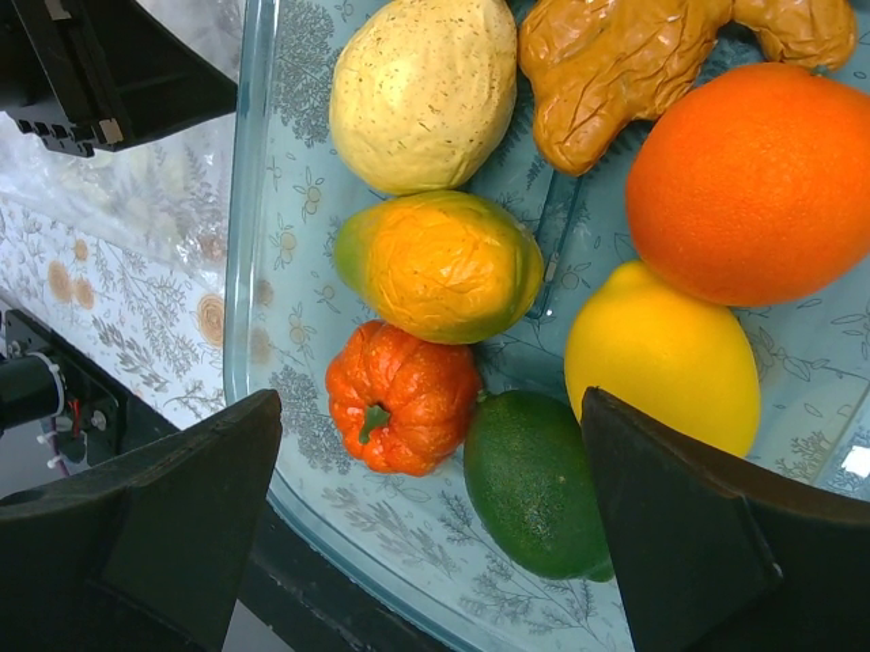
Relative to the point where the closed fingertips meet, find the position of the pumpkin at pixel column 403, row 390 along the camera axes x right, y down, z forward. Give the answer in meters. (-0.013, 0.008, 0.095)
